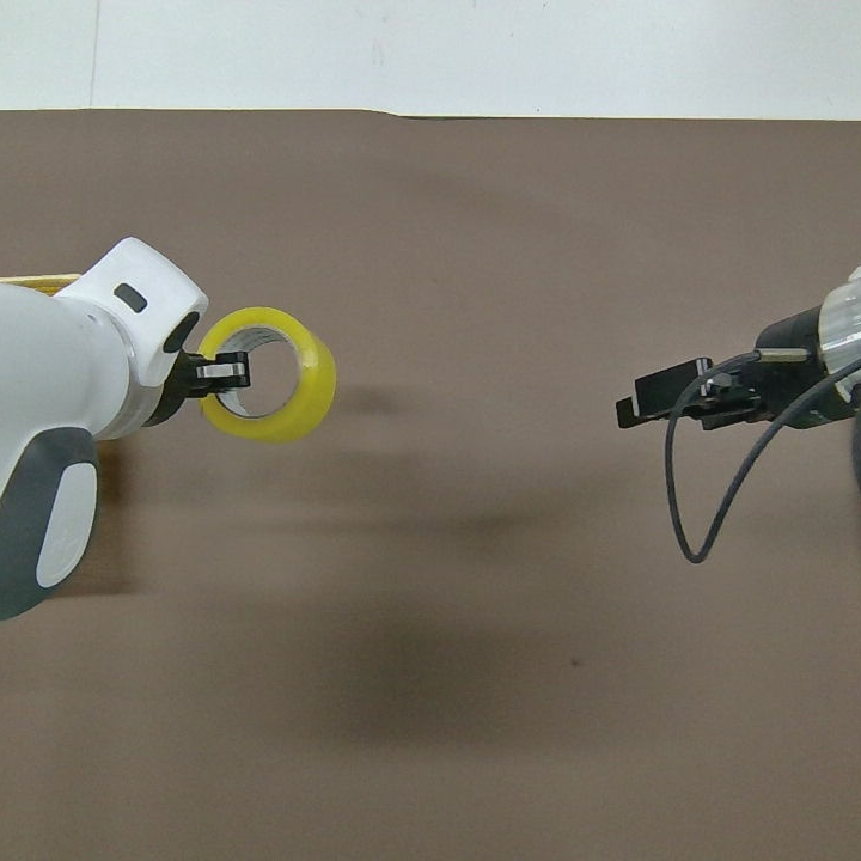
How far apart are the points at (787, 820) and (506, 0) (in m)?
0.952
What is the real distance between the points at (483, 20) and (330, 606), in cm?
69.2
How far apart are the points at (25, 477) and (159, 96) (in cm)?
66.2
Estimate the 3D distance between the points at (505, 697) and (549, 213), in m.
0.526
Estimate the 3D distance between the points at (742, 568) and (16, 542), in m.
0.702
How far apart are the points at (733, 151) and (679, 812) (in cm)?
71.6
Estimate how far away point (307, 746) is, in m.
0.831
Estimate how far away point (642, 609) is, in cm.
85.7
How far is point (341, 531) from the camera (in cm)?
86.1
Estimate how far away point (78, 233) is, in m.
0.901
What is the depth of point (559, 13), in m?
0.958
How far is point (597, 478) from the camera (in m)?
0.879
